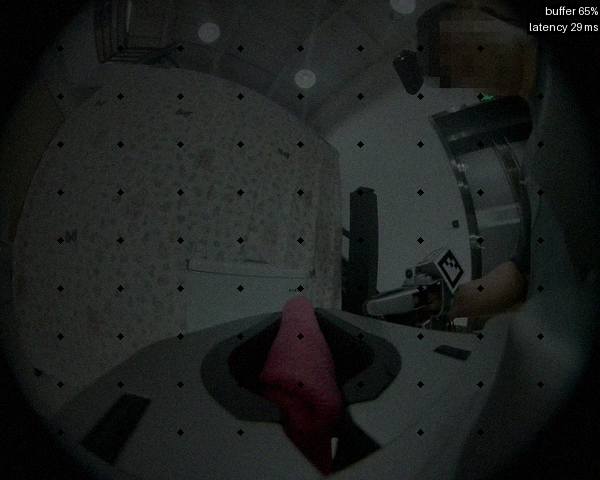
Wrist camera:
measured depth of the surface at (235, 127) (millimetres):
597
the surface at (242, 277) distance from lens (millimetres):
356
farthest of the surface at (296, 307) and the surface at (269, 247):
surface at (269, 247)
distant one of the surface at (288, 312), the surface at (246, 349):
surface at (288, 312)
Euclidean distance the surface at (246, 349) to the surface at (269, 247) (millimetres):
628
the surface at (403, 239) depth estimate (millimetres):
1760
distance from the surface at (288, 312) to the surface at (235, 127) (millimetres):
889
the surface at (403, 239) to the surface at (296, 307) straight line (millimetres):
2210
